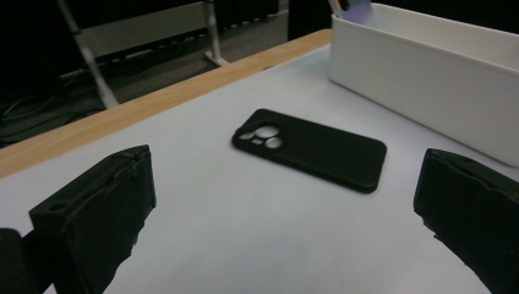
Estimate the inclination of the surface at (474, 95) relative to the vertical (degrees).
3°.

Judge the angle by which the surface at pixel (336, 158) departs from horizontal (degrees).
0°.

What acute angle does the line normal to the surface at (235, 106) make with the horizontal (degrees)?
90°.

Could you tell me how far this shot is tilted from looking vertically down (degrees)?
47°.

